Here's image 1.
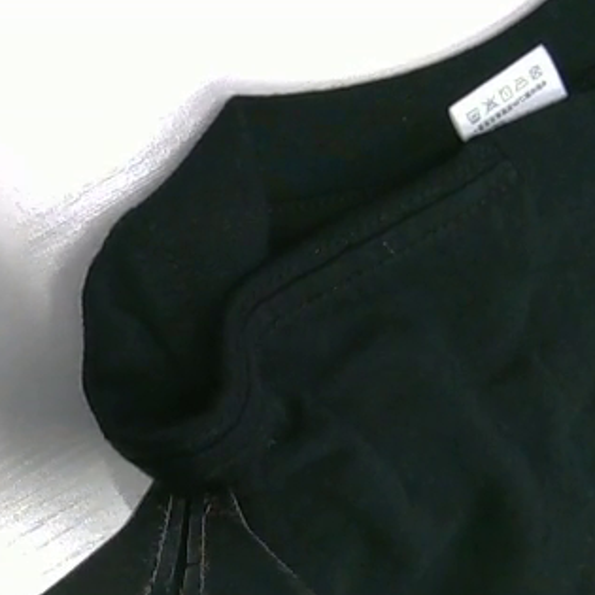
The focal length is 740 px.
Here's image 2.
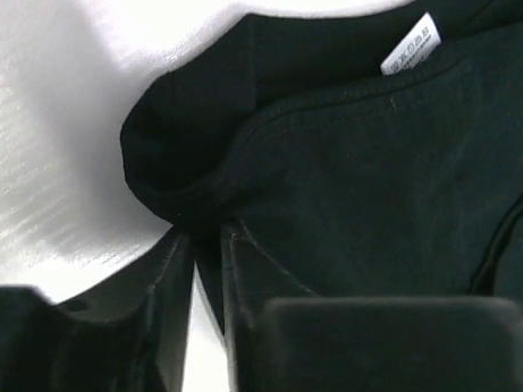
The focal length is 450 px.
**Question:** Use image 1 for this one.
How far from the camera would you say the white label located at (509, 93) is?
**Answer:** It's 0.161 m away.

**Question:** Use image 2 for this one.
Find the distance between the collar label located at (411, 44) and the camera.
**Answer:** The camera is 0.156 m from the collar label located at (411, 44).

